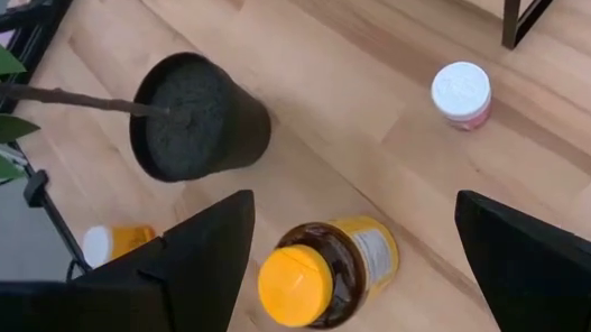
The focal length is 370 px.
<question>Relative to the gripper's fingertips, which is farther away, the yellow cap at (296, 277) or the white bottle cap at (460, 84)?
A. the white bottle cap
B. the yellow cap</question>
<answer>A</answer>
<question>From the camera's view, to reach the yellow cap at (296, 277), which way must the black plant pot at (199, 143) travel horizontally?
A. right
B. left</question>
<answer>A</answer>
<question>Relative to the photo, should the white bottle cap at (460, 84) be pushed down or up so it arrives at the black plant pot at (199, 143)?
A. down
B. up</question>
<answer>A</answer>
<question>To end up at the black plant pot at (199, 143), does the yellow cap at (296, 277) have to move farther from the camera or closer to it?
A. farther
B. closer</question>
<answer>A</answer>
